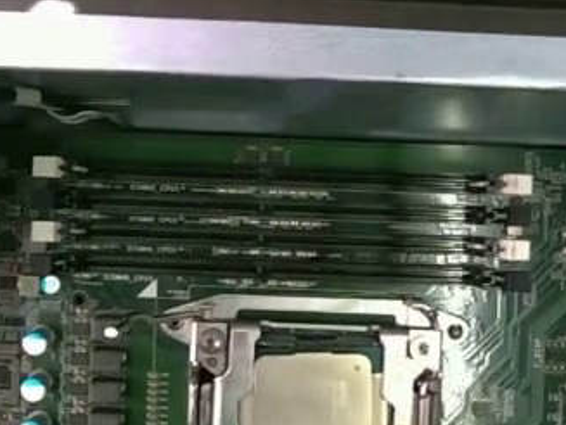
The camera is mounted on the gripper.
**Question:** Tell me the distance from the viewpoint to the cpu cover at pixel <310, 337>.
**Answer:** I'd estimate 228 mm.

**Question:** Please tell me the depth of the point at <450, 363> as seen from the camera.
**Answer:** 238 mm.

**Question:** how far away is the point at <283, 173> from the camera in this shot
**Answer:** It's 229 mm away.

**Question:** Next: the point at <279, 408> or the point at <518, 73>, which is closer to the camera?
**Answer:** The point at <518, 73>, I think.

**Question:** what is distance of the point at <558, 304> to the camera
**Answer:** 243 mm.

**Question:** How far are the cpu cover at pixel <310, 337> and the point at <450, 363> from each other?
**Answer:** roughly 49 mm

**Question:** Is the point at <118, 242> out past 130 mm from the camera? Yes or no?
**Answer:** yes

